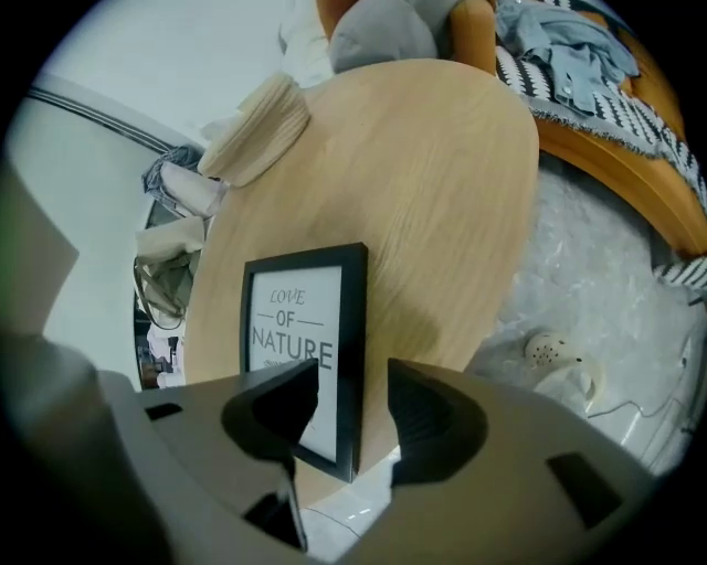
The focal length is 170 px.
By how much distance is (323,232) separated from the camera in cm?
14.8

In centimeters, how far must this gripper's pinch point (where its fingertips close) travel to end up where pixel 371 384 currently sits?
3.1

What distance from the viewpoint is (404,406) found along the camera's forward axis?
73 mm

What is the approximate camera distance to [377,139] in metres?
0.139

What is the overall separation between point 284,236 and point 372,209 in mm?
102

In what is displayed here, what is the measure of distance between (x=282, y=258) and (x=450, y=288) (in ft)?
0.486

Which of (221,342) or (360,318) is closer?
(360,318)

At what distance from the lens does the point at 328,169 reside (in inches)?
6.30

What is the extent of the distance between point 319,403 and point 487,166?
0.234 meters

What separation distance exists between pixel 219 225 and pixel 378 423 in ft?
1.333

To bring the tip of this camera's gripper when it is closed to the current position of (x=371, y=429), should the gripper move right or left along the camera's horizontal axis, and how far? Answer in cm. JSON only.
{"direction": "right", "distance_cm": 2.1}

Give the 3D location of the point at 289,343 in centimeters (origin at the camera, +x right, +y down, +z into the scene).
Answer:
(-5.8, 5.8, 14.2)

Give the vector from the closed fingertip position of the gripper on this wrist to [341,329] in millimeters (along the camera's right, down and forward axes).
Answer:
(-1, -17, 14)

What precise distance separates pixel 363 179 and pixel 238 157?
0.663ft

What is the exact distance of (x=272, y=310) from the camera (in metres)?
0.157

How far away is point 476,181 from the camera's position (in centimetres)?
9.5

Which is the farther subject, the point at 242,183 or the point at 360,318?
the point at 242,183

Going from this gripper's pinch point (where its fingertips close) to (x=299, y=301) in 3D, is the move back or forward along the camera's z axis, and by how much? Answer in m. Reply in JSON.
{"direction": "forward", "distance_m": 0.036}

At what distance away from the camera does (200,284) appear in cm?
28.8

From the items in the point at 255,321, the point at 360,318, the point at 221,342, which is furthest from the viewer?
the point at 221,342

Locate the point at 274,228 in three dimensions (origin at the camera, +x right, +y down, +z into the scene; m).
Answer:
(-0.094, -0.062, 0.183)

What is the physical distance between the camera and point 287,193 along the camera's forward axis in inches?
7.22

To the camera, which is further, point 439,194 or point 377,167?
point 377,167

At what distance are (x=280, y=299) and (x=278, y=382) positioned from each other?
0.102 meters

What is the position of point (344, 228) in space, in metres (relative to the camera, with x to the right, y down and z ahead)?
(-0.008, -0.044, 0.139)

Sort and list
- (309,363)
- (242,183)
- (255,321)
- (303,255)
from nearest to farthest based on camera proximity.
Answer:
(309,363) → (303,255) → (255,321) → (242,183)

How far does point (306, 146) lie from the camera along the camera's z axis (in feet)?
0.617
